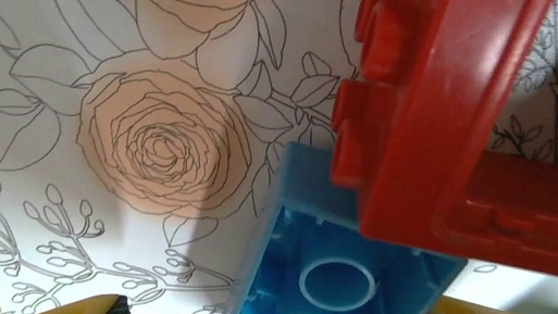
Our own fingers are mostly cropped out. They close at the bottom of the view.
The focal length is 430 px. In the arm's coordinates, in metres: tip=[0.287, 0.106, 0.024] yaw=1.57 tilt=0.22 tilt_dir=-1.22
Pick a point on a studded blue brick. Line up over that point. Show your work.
Studded blue brick: at (325, 302)
Spot straight below the gripper: (260, 311)
Offset right in the image ≈ 0.014 m
Offset up in the image ≈ 0.018 m
Image right, in the arm's axes = (cos(yaw), sin(yaw)) = (cos(1.57), sin(1.57)) = (0.001, 1.000)
Image up, in the arm's axes = (-sin(yaw), cos(yaw)) = (-1.000, 0.001)
Move = offset right · image right + offset up · image up = 0.014 · (0.001, 1.000) + 0.018 · (-1.000, 0.001) = (-0.018, 0.014) m
Target = tip + move = (0.287, 0.106) + (-0.018, 0.014) = (0.269, 0.120) m
Length of the move = √((-0.018)² + 0.014²) = 0.023 m
Lined up before moving (within 0.02 m)? 0.023 ≥ 0.02, so no
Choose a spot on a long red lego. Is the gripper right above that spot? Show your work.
Long red lego: at (446, 30)
Spot straight below the gripper: (260, 311)
Offset right in the image ≈ 0.023 m
Offset up in the image ≈ 0.066 m
Image right, in the arm's axes = (cos(yaw), sin(yaw)) = (cos(1.57), sin(1.57)) = (0.001, 1.000)
Image up, in the arm's axes = (-sin(yaw), cos(yaw)) = (-1.000, 0.001)
Move = offset right · image right + offset up · image up = 0.023 · (0.001, 1.000) + 0.066 · (-1.000, 0.001) = (-0.066, 0.023) m
Target = tip + move = (0.287, 0.106) + (-0.066, 0.023) = (0.221, 0.129) m
Length of the move = √((-0.066)² + 0.023²) = 0.070 m
Lined up (within 0.02 m)? 0.070 ≥ 0.02, so no
